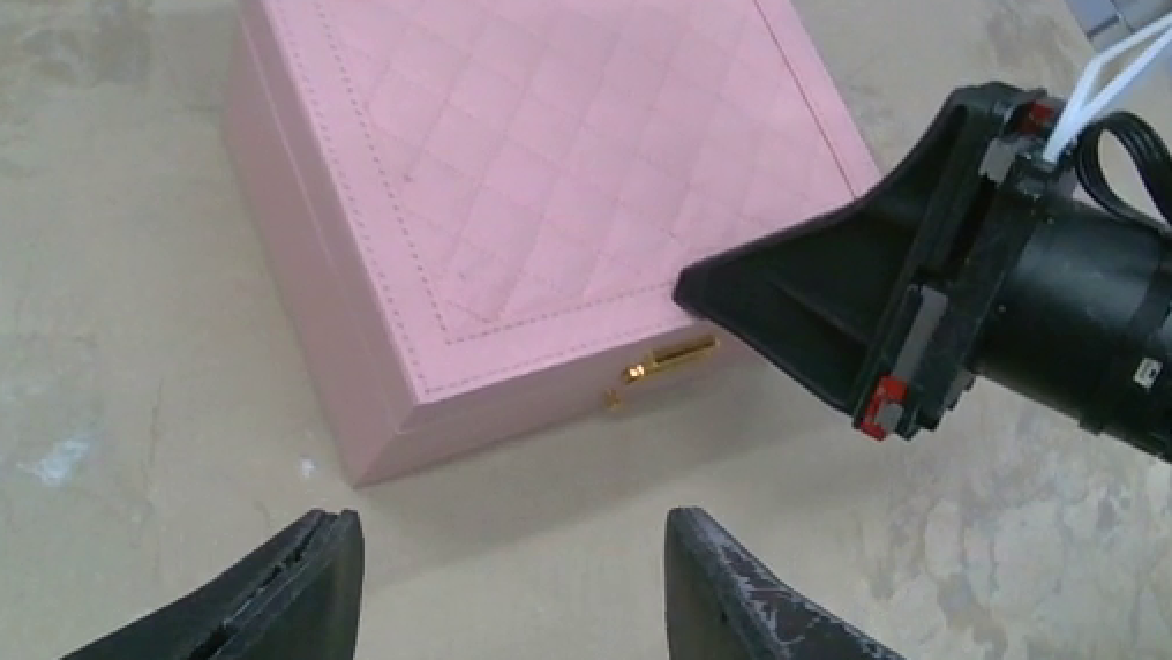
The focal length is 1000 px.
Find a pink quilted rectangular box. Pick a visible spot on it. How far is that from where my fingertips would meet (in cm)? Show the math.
Where the fingertips would meet: pixel (509, 530), depth ≈ 14.8 cm
Pink quilted rectangular box: pixel (536, 109), depth ≈ 35.8 cm
Forward = object depth - fingertip depth = 35.8 - 14.8 = 21.0 cm
Right of the fingertips ≈ -0.1 cm
Down from the fingertips ≈ -11.6 cm
Straight-line distance = √(forward² + right² + down²) = √(21.0² + (-0.1)² + (-11.6)²) = 24.0 cm
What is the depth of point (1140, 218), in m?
0.262
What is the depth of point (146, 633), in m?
0.093
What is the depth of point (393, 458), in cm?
36.4
